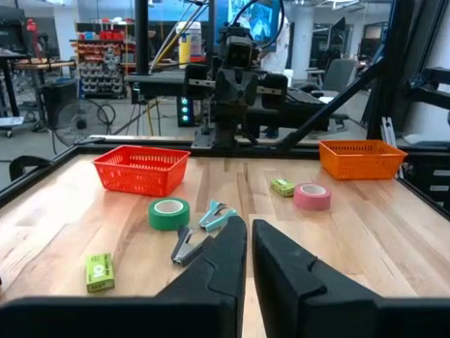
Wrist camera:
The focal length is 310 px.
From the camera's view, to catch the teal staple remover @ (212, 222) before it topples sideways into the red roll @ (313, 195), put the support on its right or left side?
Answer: Right.
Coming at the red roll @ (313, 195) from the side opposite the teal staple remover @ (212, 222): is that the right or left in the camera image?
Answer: Right.
